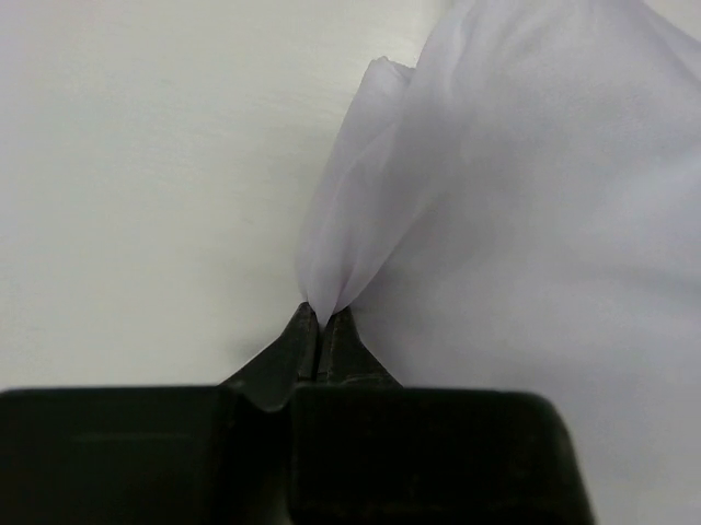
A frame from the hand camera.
**Question:** How far does the camera sit from the spot at (444, 282)? Tell me briefly.
**Answer:** Close to 18.6cm.

**Question:** Taking depth into account, what's the distance between the spot at (444, 282) and the spot at (348, 158)? Tell me briefly.
**Answer:** That's roughly 6.7cm.

**Question:** What distance separates the spot at (348, 158) from the camera? Tell me briefly.
**Answer:** Looks like 18.3cm.

**Question:** how far the spot at (88, 200) from the spot at (474, 135)
Tell me briefly.
**Answer:** Estimated: 19.8cm.

**Question:** What's the camera depth reading for the spot at (474, 135)? Tell me briefly.
**Answer:** 16.8cm from the camera.

